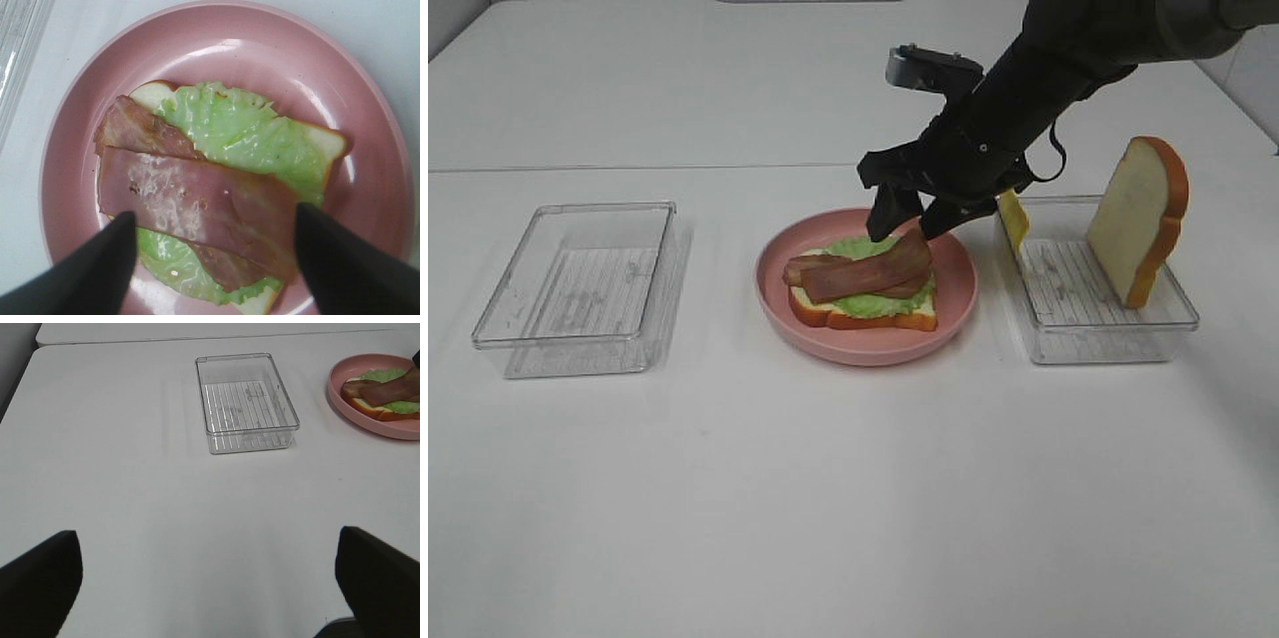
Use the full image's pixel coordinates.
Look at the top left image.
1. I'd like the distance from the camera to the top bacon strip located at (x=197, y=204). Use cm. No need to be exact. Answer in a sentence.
Its depth is about 17 centimeters.
